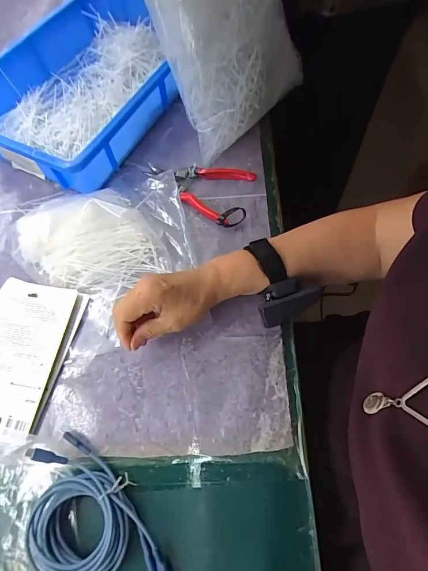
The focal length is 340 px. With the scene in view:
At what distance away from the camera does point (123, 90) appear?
22.12 inches

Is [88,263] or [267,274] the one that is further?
[88,263]

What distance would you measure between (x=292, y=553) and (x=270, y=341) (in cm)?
20.1

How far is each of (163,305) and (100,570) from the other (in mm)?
245

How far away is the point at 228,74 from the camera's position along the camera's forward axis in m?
0.448

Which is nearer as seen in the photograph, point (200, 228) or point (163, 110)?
point (200, 228)

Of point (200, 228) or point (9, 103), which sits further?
point (9, 103)

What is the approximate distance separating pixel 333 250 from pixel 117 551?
376mm

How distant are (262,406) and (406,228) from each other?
0.259 metres

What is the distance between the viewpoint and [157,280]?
35.1 centimetres

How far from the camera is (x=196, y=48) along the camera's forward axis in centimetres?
43.3

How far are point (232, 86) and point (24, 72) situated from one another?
411 mm

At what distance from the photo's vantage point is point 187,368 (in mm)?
387

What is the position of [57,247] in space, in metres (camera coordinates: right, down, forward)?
(-0.204, -0.049, 0.437)

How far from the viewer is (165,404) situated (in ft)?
1.220

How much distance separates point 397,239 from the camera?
1.273 ft

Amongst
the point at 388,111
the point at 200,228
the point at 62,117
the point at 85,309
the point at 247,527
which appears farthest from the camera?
the point at 388,111

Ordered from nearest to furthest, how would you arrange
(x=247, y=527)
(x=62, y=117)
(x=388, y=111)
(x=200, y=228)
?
(x=247, y=527), (x=200, y=228), (x=62, y=117), (x=388, y=111)

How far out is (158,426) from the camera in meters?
0.364

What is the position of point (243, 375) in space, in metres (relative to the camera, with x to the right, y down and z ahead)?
(0.033, 0.102, 0.380)

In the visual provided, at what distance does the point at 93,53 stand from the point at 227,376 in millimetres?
641

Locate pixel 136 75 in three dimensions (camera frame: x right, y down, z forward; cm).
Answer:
(-13.4, -36.5, 58.3)

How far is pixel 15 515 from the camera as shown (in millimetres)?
336
